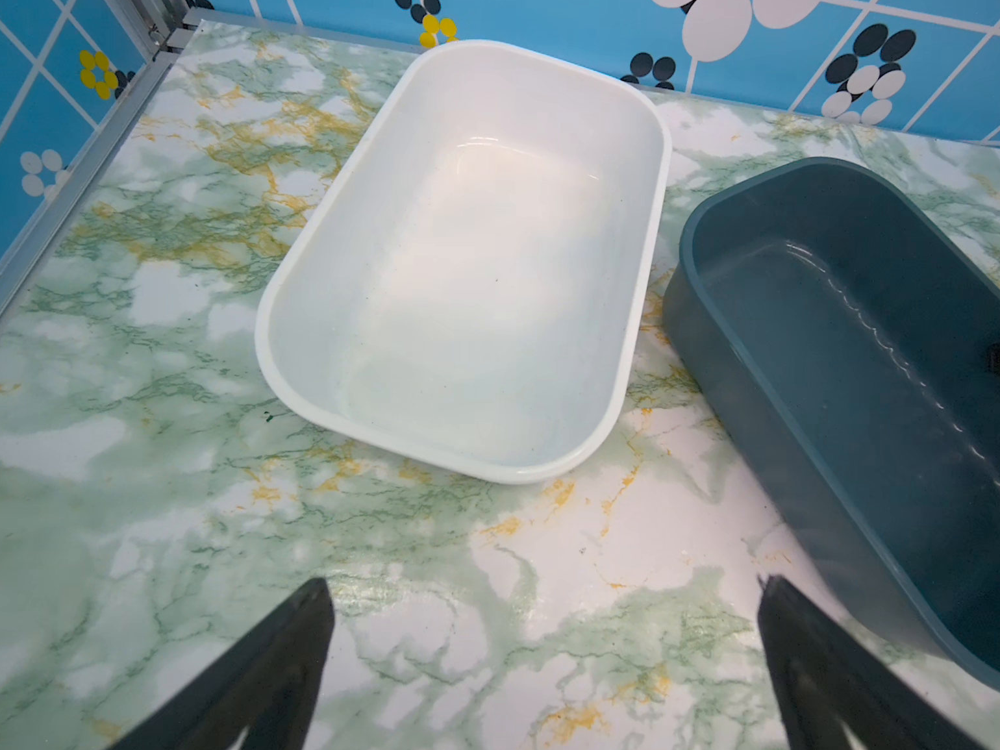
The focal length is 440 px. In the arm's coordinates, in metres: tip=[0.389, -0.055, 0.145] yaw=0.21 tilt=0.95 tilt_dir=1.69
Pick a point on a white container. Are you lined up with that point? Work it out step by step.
White container: at (466, 258)
Where the gripper would land if lowered straight down: (504, 596)
Gap right in the picture ≈ -0.031 m
Gap up in the picture ≈ 0.184 m
Picture right, in the arm's axes = (cos(yaw), sin(yaw)) = (cos(0.21), sin(0.21)) = (0.978, 0.208)
Picture up, in the arm's axes = (-sin(yaw), cos(yaw)) = (-0.208, 0.978)
Move = gap right · picture right + gap up · picture up = -0.031 · (0.978, 0.208) + 0.184 · (-0.208, 0.978) = (-0.069, 0.174) m
New position = tip + move = (0.389, -0.055) + (-0.069, 0.174) = (0.320, 0.119) m
Distance to move = √((-0.069)² + 0.174²) = 0.187 m
Lined up (within 0.02 m)? 0.187 ≥ 0.02, so no
